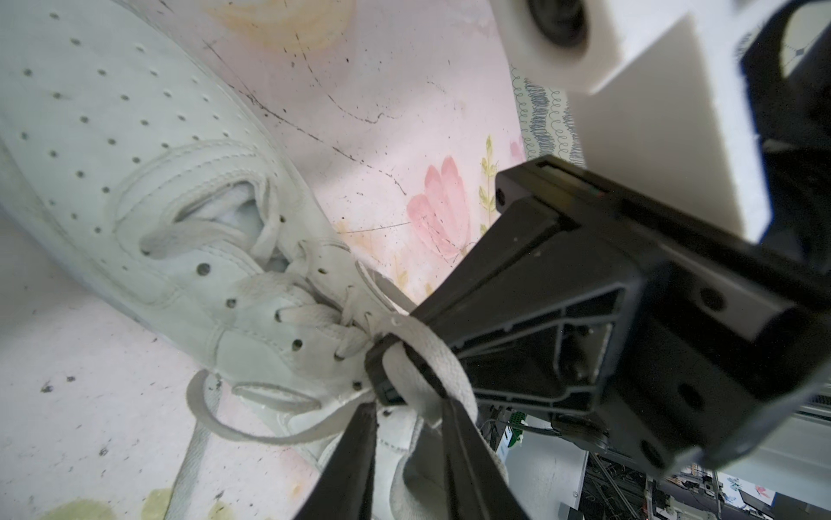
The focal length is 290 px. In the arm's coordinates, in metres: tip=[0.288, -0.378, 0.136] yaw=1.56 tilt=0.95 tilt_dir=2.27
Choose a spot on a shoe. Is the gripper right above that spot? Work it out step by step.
Shoe: at (151, 183)
Where the gripper would land: (397, 412)
Gap right in the image: about -0.064 m
Gap up in the image: about 0.069 m
Image right, in the arm's axes = (cos(yaw), sin(yaw)) = (cos(1.56), sin(1.56)) = (0.011, 1.000)
Image up, in the arm's axes = (-sin(yaw), cos(yaw)) = (-1.000, 0.011)
Move = gap right * image right + gap up * image up = -0.064 * (0.011, 1.000) + 0.069 * (-1.000, 0.011) = (-0.070, -0.063) m
Goal = tip + move = (0.288, -0.378) + (-0.070, -0.063) = (0.218, -0.441) m
Length of the move = sqrt((-0.070)^2 + (-0.063)^2) = 0.094 m
Lined up (within 0.02 m)? 0.094 >= 0.02, so no
